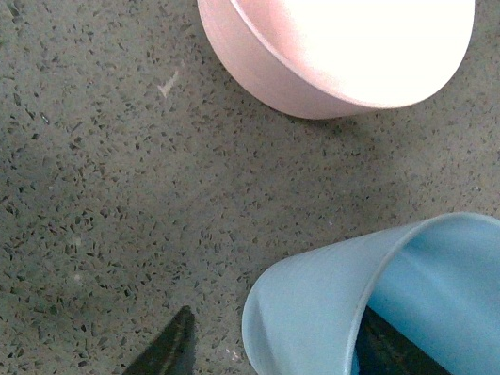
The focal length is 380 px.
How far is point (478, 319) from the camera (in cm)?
11.6
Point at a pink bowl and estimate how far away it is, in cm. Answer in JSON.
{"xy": [338, 57], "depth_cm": 17.9}
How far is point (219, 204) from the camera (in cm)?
15.3
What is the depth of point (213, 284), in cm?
14.8
